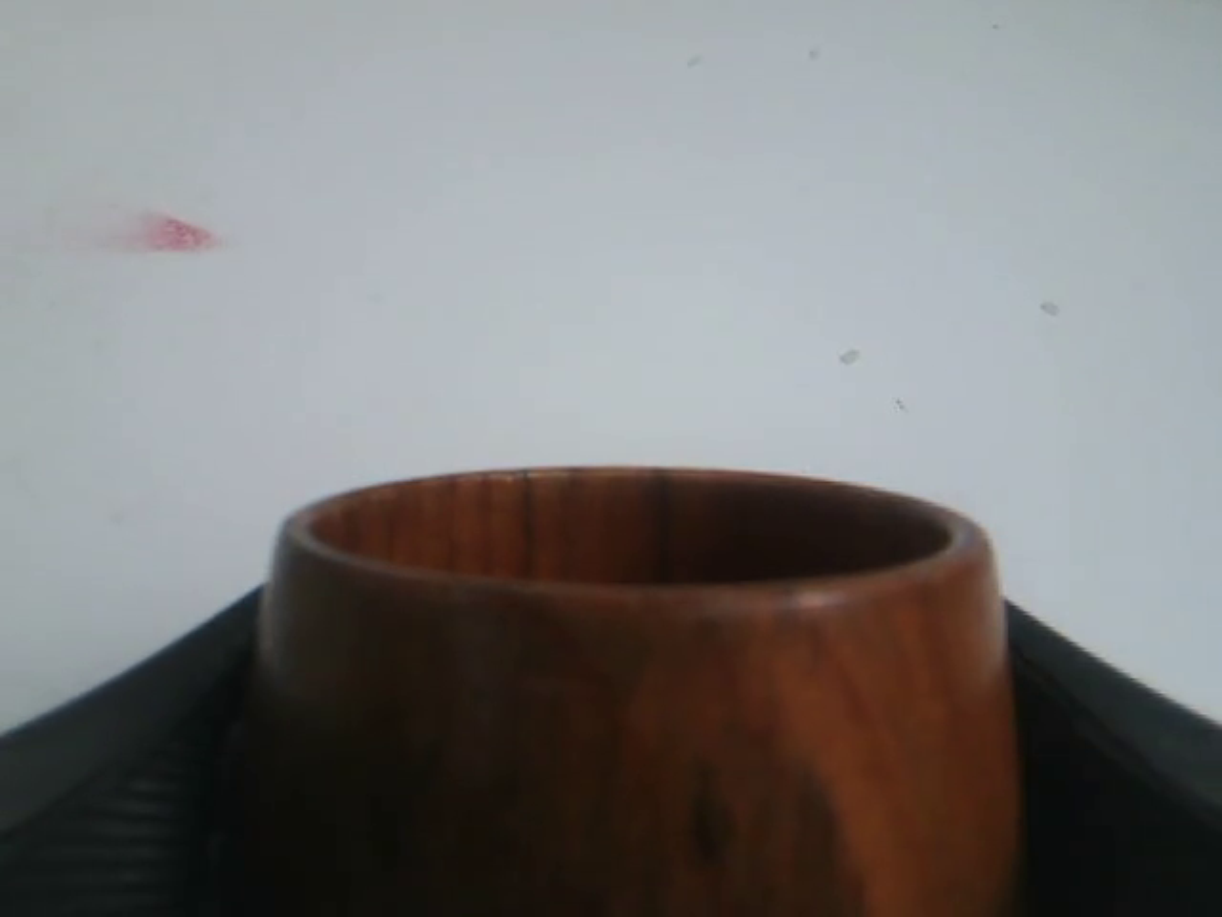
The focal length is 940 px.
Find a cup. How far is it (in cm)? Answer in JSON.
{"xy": [631, 669], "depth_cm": 6.7}
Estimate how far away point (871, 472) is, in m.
0.203
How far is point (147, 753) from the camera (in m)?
0.078
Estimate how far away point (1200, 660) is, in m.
0.183
